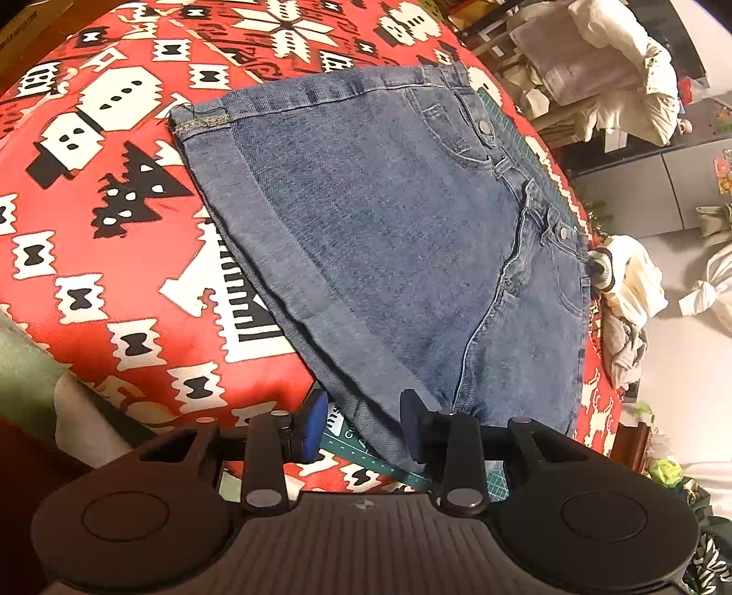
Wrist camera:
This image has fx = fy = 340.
[INFO] depth to point (556,376): 362 mm
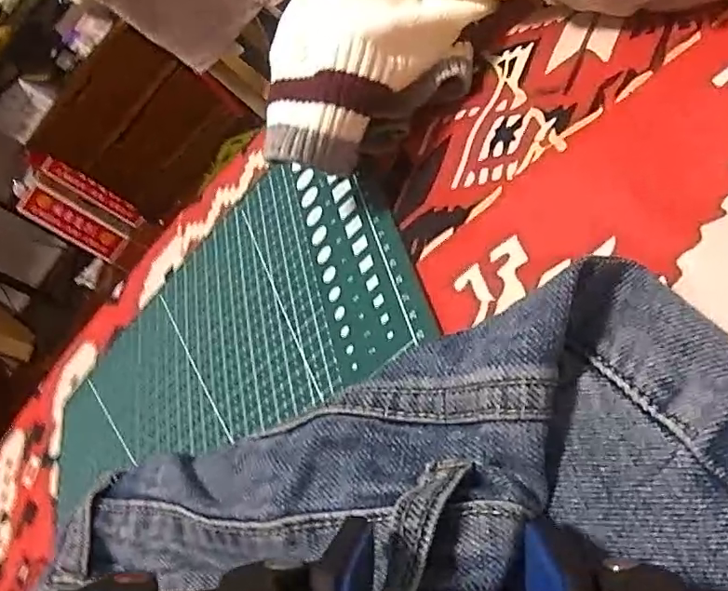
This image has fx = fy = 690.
[INFO] depth to point (60,305): 2380 mm
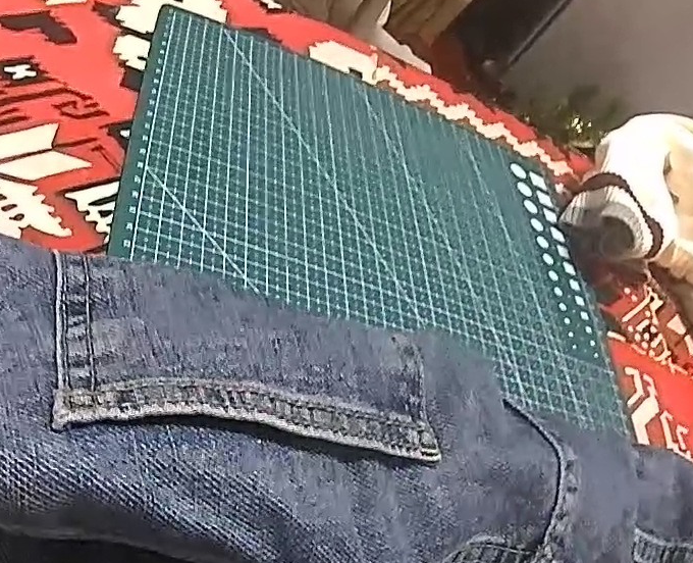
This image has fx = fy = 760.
[INFO] depth to point (595,359): 434 mm
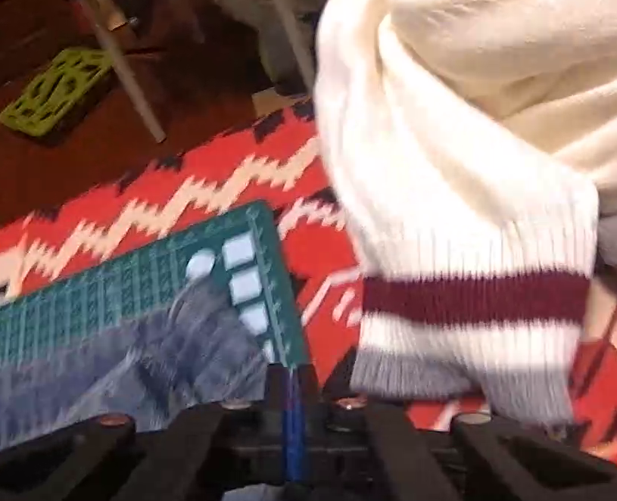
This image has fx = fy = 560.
[INFO] depth to point (290,66): 1025 mm
